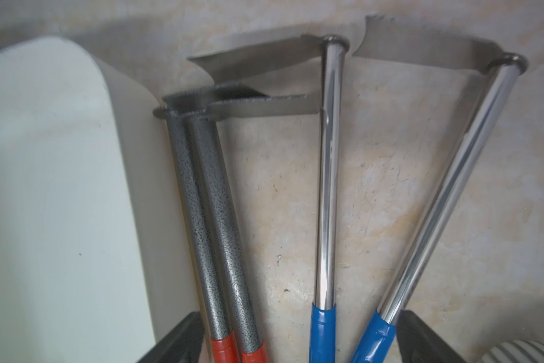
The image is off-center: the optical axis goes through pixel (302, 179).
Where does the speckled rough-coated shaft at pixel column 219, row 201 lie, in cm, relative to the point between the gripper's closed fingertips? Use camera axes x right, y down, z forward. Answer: (-8.4, -3.8, 12.3)
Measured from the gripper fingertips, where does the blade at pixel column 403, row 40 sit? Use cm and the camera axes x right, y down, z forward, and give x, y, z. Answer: (8.7, -16.9, 9.1)
